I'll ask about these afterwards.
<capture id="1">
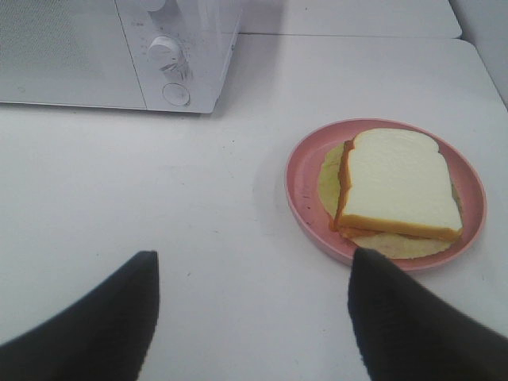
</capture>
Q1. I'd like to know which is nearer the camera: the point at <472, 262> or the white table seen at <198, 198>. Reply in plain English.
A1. The point at <472, 262> is closest.

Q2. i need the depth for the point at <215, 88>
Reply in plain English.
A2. I'd estimate 531 mm.

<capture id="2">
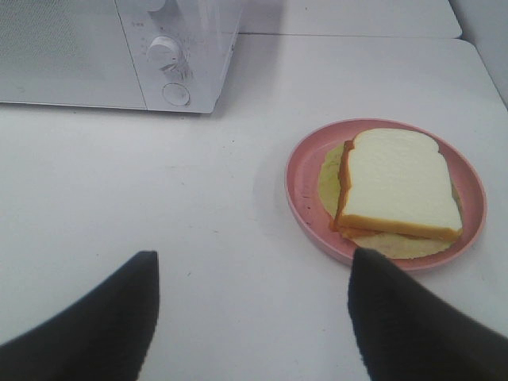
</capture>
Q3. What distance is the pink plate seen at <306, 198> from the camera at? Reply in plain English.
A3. I'd estimate 450 mm.

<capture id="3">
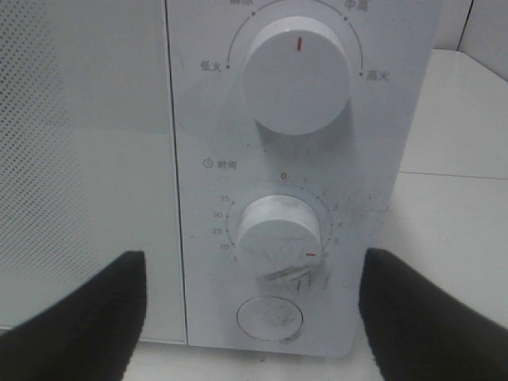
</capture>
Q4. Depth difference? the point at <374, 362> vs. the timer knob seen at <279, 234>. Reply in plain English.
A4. Approximately 85 mm.

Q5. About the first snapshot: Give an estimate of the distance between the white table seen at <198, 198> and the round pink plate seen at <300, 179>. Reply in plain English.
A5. Looks like 121 mm.

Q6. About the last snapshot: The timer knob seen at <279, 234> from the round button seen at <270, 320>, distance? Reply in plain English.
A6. 75 mm or so.

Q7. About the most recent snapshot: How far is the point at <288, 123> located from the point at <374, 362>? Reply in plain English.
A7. 186 mm or so.

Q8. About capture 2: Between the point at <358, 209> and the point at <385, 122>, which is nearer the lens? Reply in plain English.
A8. I'd say the point at <358, 209>.

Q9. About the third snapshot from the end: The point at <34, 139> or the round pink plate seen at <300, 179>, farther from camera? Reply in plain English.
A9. The more distant is the point at <34, 139>.

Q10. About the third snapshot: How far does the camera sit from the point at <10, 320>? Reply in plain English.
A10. 235 mm from the camera.

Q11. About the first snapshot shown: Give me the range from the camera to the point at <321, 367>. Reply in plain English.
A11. Its depth is about 338 mm.

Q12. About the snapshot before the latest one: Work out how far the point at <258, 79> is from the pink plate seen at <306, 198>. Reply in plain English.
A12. Somewhere around 247 mm.

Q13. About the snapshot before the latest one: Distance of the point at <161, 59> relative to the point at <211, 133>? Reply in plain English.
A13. Roughly 119 mm in a straight line.

